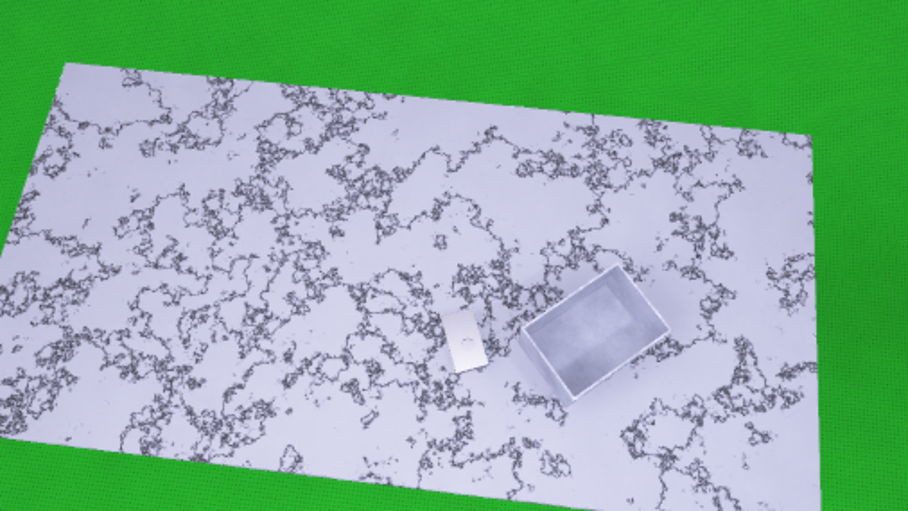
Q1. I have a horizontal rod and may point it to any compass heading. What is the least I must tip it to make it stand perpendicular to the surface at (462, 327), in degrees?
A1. 90

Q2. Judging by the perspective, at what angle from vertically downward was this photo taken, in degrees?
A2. 20

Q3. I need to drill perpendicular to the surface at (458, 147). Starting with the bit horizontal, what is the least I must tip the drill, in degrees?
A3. 90

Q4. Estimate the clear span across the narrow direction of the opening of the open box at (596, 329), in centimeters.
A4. 12.4

